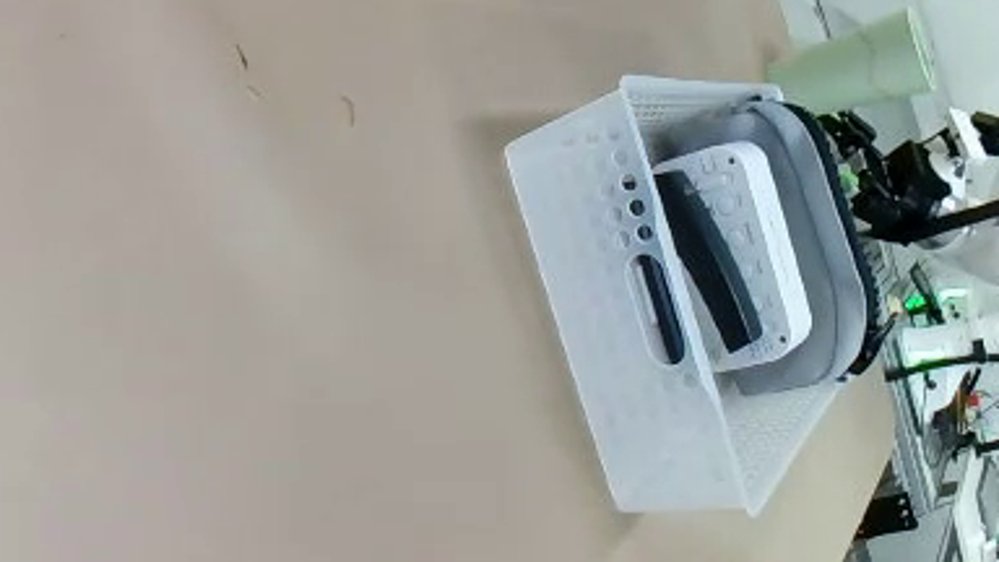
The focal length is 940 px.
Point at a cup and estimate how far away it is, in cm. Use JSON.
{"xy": [857, 68], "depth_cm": 87.7}
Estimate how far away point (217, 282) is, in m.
0.279
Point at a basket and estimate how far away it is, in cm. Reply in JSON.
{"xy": [662, 433], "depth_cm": 44.6}
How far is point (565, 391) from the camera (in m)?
0.455
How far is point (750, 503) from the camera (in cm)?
43.1
